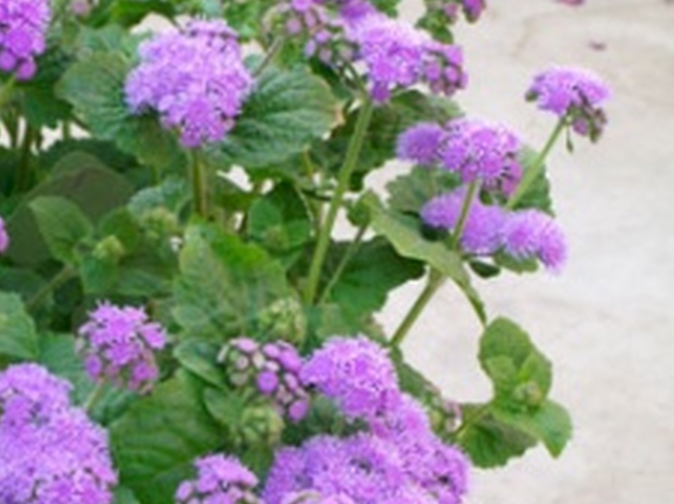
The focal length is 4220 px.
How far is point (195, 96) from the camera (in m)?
1.718
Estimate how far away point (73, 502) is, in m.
1.593
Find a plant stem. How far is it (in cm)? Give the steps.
Pixel: (338, 201)
Opposite edges: (308, 302), (368, 99)
Size in the image = sqrt((368 - 308)^2 + (302 - 99)^2) = 212 px
Physical size ≈ 9.0 cm
Depth = focal length * physical size / size in the image = 4220 * 9.0 / 212 = 179.2 cm
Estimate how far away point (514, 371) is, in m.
1.790
